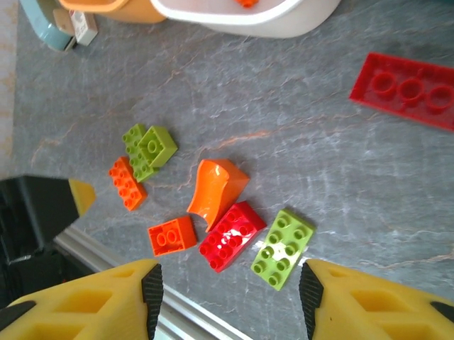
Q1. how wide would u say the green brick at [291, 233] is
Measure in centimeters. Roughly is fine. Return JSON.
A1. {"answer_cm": 3}

